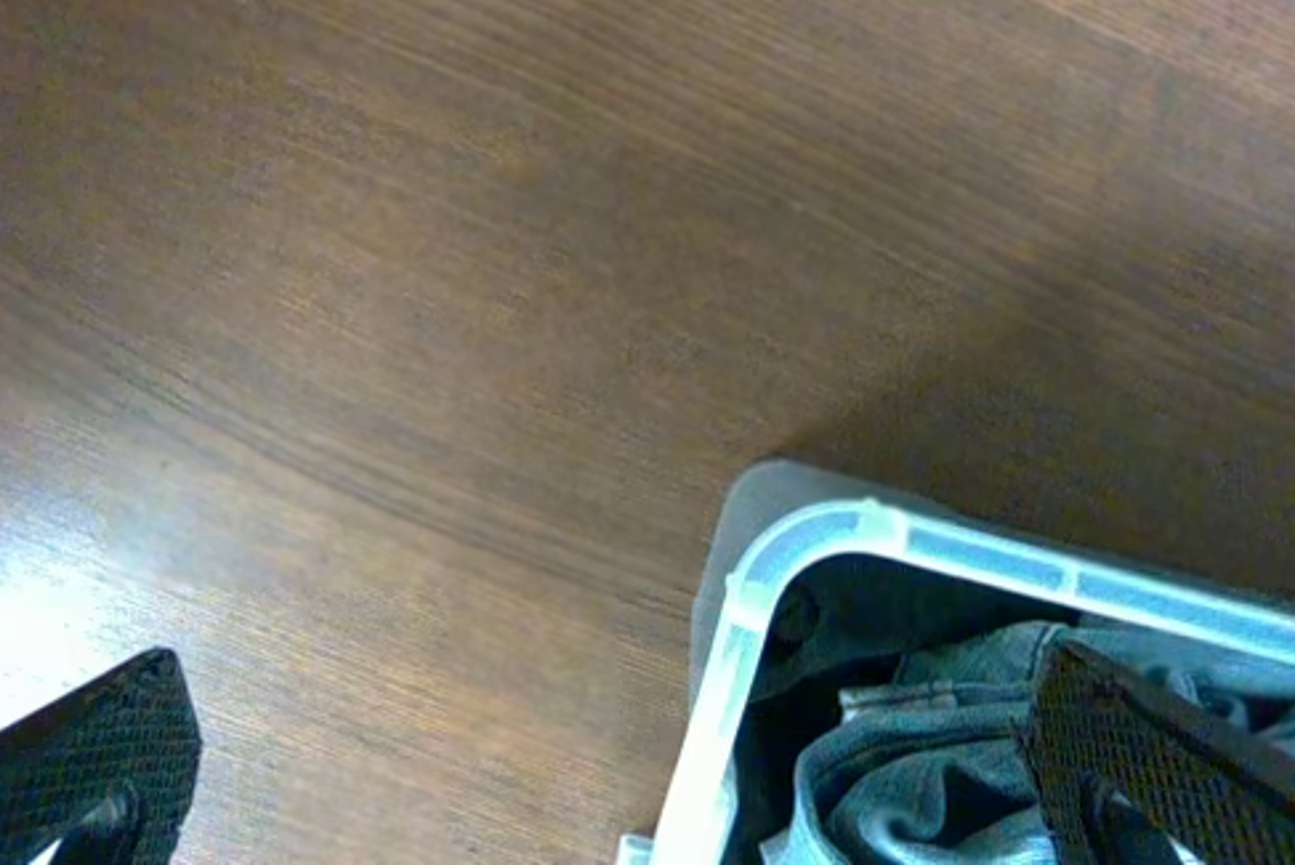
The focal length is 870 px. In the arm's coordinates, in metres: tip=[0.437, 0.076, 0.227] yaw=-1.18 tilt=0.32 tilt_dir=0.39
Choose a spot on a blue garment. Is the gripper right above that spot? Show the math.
Blue garment: at (916, 794)
Spot straight below the gripper: (619, 394)
Gap right in the picture: about 0.070 m
Gap up in the picture: about -0.072 m
Picture right, in the arm's axes = (cos(yaw), sin(yaw)) = (cos(-1.18), sin(-1.18)) = (0.381, -0.925)
Picture up, in the arm's axes = (-sin(yaw), cos(yaw)) = (0.925, 0.381)
Move = gap right * picture right + gap up * picture up = 0.070 * (0.381, -0.925) + (-0.072) * (0.925, 0.381) = (-0.040, -0.092) m
Target = tip + move = (0.437, 0.076) + (-0.040, -0.092) = (0.397, -0.016) m
Distance to move = sqrt((-0.040)^2 + (-0.092)^2) = 0.100 m
Lined up (within 0.02 m)? 0.100 >= 0.02, so no
